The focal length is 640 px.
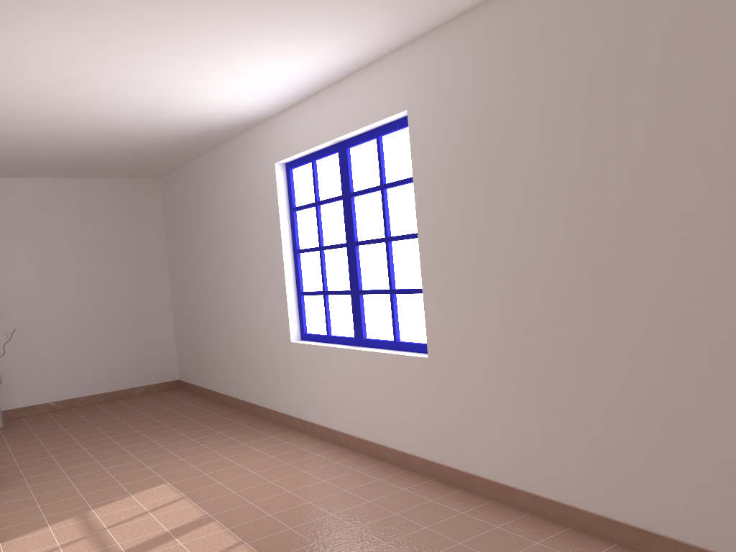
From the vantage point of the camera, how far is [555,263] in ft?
9.43

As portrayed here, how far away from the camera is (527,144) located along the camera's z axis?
2.95 meters

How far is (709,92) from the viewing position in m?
2.26

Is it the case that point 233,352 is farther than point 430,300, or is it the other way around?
point 233,352

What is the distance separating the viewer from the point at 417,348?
12.8 feet

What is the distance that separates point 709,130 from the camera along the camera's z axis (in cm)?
227

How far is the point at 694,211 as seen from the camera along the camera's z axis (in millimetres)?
2337

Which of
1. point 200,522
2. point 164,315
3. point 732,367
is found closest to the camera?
point 732,367

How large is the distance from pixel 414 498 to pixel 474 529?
0.51m

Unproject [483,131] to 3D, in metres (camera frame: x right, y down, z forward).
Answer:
(0.57, -0.72, 3.18)

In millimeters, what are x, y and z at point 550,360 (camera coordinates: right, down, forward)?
(845, 390, 2944)

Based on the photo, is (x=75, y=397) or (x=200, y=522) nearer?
(x=200, y=522)

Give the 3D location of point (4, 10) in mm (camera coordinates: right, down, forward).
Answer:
(-1555, -1137, 2728)

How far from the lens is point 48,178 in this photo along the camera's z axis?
687 cm

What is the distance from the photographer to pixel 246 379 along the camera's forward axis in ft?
19.4

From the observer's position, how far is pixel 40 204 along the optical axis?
6815 mm

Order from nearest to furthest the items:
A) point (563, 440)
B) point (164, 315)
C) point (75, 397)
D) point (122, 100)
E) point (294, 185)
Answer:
point (563, 440), point (122, 100), point (294, 185), point (75, 397), point (164, 315)

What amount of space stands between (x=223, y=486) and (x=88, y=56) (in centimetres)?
257

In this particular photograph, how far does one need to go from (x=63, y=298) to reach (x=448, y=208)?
5.14 m

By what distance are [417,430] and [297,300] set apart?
1.74 metres

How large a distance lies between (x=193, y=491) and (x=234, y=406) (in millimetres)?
2341

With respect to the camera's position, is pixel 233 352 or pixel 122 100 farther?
pixel 233 352

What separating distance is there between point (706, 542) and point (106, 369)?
6.33 metres
